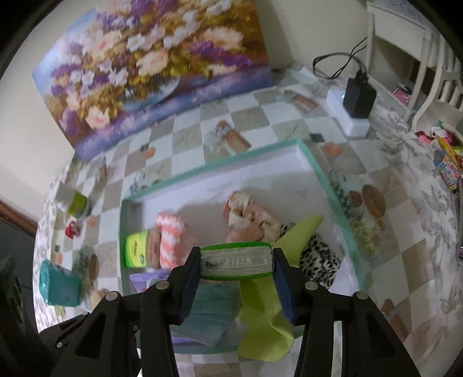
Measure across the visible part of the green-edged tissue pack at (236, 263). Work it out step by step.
Real span ≈ 2.5 cm
Edges: (235, 242), (237, 280)
Apparent span = √((237 − 235)² + (280 − 242)²) = 38 px
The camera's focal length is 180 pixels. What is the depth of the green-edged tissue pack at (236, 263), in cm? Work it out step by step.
Distance = focal length × real span ÷ apparent span = 180 × 2.5 ÷ 38 = 11.8 cm
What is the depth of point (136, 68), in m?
0.262
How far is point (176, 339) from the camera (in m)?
0.167
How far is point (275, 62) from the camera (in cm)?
36.8
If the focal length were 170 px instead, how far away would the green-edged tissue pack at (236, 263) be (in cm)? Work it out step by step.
Distance = focal length × real span ÷ apparent span = 170 × 2.5 ÷ 38 = 11.2 cm
